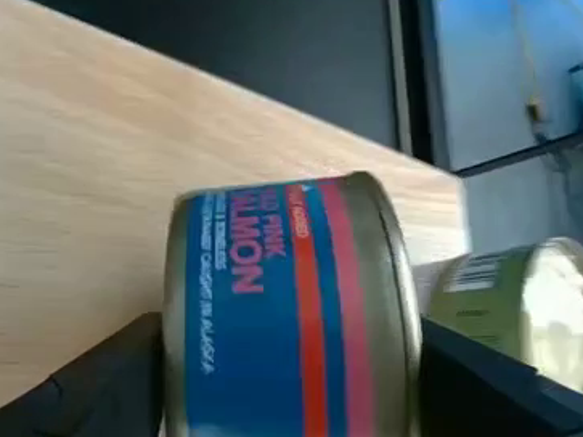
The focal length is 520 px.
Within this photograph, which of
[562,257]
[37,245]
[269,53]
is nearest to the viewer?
[37,245]

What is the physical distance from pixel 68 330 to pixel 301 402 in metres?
0.08

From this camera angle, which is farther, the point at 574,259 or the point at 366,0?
the point at 366,0

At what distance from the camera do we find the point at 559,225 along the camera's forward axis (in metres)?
2.68

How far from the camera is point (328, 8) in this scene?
334mm

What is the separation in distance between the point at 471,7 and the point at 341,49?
97.31 inches

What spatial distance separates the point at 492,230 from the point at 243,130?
7.138 ft

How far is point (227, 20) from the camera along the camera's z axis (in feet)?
0.89

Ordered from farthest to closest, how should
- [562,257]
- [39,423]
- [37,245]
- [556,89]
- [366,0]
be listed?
1. [556,89]
2. [366,0]
3. [562,257]
4. [37,245]
5. [39,423]

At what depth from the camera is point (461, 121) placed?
2.22 m

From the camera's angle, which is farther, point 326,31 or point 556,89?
point 556,89

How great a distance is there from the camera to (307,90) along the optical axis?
0.984ft

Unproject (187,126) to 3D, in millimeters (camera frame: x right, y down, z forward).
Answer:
(-36, -32, 178)

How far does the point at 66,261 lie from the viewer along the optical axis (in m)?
0.14

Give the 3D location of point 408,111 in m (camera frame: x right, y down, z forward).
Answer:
(0.077, -0.071, 0.366)

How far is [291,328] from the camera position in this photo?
3.28 inches

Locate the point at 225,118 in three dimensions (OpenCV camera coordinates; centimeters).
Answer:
(-2.5, -3.6, 19.1)

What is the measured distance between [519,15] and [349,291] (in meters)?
3.21

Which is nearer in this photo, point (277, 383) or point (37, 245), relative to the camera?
point (277, 383)

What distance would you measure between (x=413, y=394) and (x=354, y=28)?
0.30 m

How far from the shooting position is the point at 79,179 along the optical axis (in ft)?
0.48

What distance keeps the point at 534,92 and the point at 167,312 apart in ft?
9.95

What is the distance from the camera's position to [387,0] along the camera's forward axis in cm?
38.5
